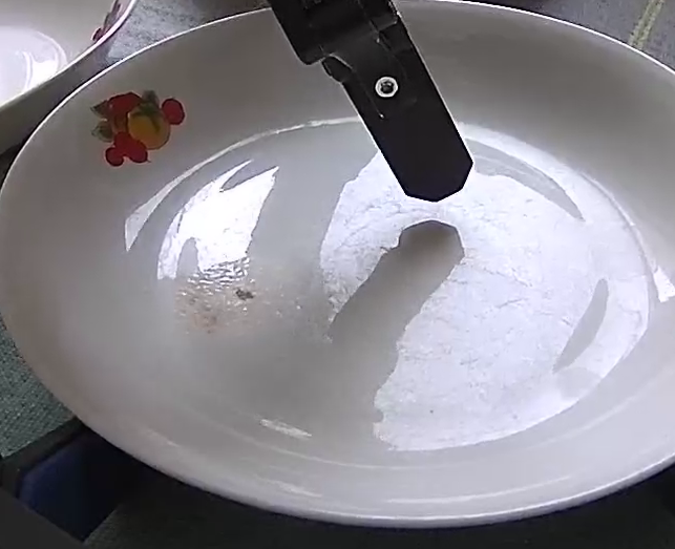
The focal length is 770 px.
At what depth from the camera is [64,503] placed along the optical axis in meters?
0.106

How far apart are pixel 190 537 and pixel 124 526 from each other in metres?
0.013

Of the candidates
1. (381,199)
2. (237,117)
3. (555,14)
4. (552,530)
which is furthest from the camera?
(555,14)

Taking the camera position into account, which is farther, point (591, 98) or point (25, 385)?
point (591, 98)

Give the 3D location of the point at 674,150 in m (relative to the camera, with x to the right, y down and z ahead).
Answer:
(0.080, -0.029, 0.172)

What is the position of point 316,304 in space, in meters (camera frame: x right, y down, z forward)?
(-0.004, 0.006, 0.165)

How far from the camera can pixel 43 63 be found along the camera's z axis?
0.892 ft

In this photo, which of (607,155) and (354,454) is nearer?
(354,454)

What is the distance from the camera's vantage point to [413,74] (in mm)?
147

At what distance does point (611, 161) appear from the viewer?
0.185 m

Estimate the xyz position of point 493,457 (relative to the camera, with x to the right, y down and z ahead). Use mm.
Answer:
(27, 32, 132)

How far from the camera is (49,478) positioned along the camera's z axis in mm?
103

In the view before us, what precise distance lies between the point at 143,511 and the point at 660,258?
12.0 cm

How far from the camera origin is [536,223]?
0.177m

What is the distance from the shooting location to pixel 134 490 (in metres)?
0.139

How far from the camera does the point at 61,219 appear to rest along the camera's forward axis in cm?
16.5

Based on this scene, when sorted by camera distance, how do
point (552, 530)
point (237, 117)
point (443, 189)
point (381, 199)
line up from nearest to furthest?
point (552, 530) → point (443, 189) → point (381, 199) → point (237, 117)

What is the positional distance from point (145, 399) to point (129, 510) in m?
0.025

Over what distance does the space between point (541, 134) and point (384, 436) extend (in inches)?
3.89

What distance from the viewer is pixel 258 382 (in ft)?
0.489

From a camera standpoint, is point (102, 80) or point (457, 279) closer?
point (457, 279)

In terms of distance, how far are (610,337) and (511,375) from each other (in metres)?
0.022
